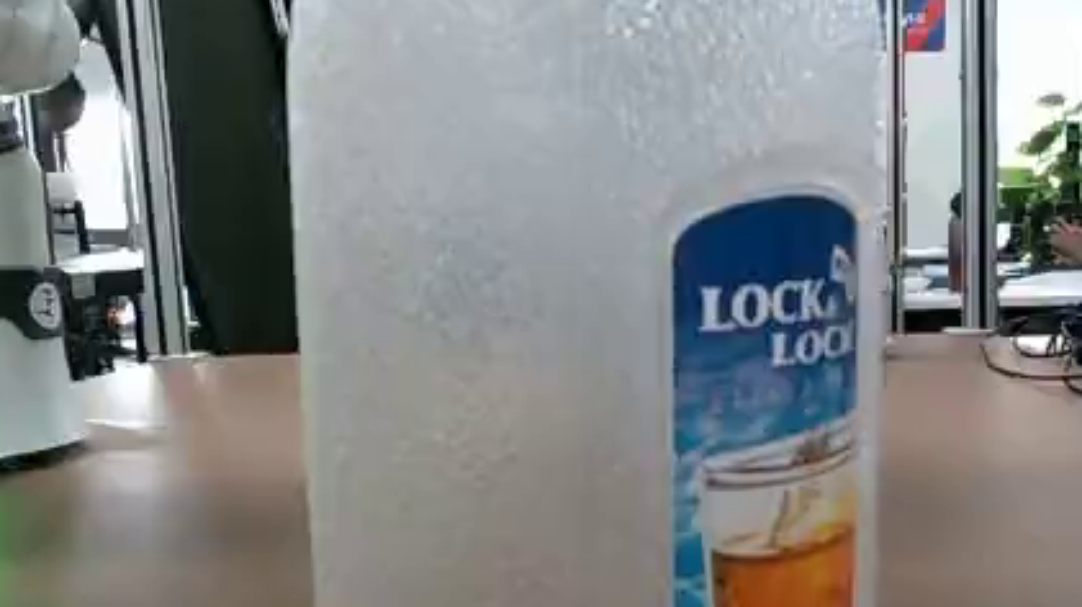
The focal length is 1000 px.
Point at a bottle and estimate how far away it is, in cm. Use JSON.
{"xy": [566, 399], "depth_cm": 11.9}
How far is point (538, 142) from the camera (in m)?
0.12
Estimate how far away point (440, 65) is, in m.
0.11
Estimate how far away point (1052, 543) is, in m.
0.52
